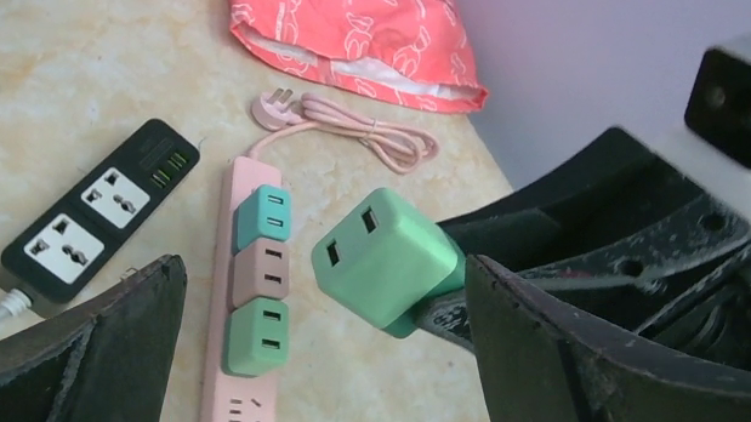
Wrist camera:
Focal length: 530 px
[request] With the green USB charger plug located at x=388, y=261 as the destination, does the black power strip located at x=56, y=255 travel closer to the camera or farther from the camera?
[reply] Closer
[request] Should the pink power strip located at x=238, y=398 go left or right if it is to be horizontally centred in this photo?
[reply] Right
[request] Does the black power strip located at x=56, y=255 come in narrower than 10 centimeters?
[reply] Yep
